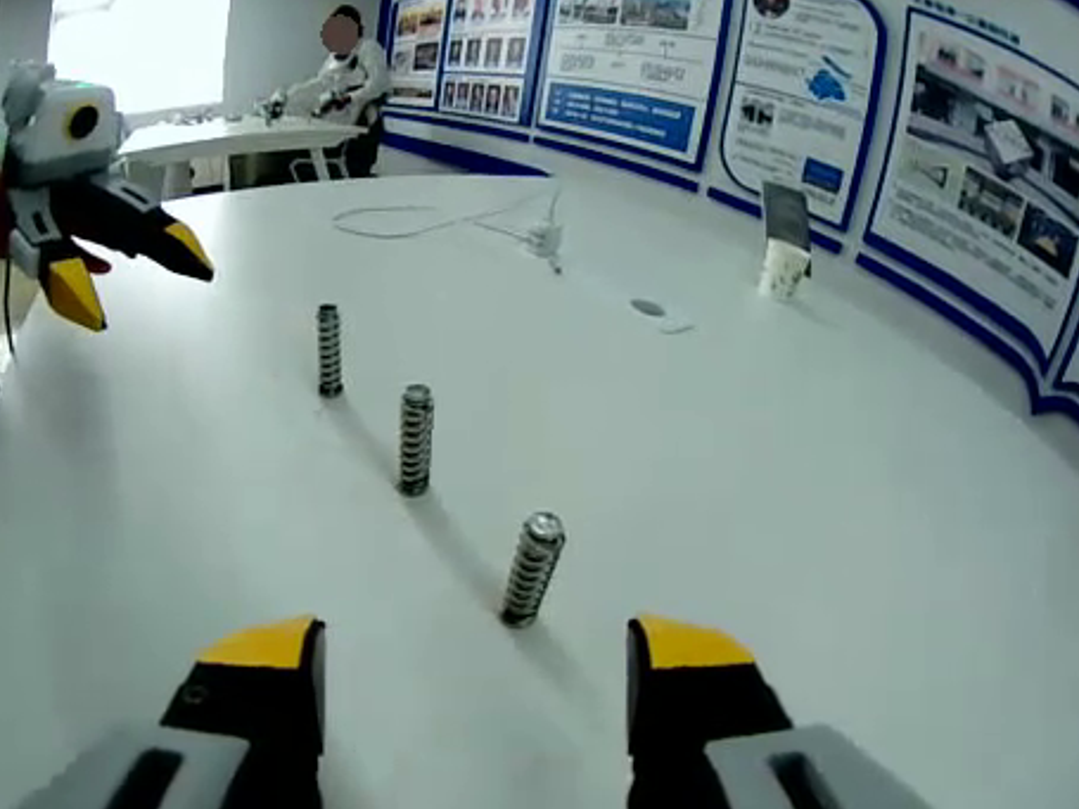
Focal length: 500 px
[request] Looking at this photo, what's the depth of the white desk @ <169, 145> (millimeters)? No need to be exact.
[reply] Approximately 1651 millimeters.
